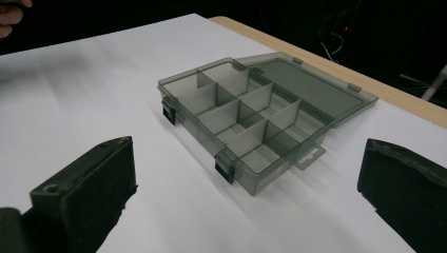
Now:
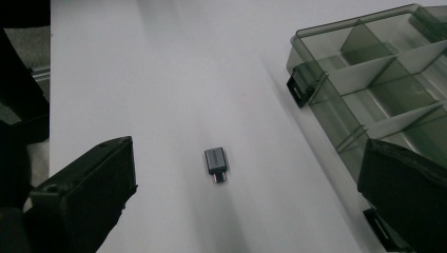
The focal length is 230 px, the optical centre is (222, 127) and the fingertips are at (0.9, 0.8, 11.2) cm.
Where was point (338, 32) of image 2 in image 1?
[187, 78]
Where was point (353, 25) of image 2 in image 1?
[195, 73]
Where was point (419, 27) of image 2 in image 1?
[239, 70]
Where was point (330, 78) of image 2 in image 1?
[187, 106]
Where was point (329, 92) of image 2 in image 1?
[187, 114]
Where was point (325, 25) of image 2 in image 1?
[176, 75]
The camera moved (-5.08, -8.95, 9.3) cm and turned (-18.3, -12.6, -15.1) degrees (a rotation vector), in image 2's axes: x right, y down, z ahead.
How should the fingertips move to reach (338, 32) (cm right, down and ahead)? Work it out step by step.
Same point in image 1: (187, 78)
Lens distortion: small
Without the rotation = (187, 78) rotated by (18.3, 12.6, 15.1) degrees = (263, -8)
Disparity in x = 263 − 338 = -75 px
Pixels from centre = 263 − 222 = 41 px
Depth = (focal length × move right − pixels from centre × move ahead) ÷ disparity = (230 × (-5.08) − 41 × 9.3) ÷ (-75) = (-1168.4 − 381.3) ÷ (-75) = -1549.7 ÷ (-75) = 20.7 cm
Right of the camera ≈ 10.6 cm
Down from the camera ≈ -8.7 cm
From the fingertips = (right, down, depth) − fingertips = (10.6, -8.7, 20.7) − (0.9, 0.8, 11.2) = (9.7, -9.5, 9.5) cm
Would the fingertips close on that exact spot? no
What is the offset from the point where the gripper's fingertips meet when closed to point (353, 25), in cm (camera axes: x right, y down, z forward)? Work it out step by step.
Same point in image 1: (195, 73)
Lens distortion: small
Without the rotation = (195, 73) rotated by (18.3, 12.6, 15.1) degrees = (274, -13)
Disparity in x = 274 − 353 = -79 px
Pixels from centre = 274 − 222 = 52 px
Depth = (focal length × move right − pixels from centre × move ahead) ÷ disparity = (230 × (-5.08) − 52 × 9.3) ÷ (-79) = (-1168.4 − 483.6) ÷ (-79) = -1652 ÷ (-79) = 20.9 cm
Right of the camera ≈ 12.1 cm
Down from the camera ≈ -9.3 cm
From the fingertips = (right, down, depth) − fingertips = (12.1, -9.3, 20.9) − (0.9, 0.8, 11.2) = (11.2, -10.1, 9.7) cm
Would the fingertips close on that exact spot? no
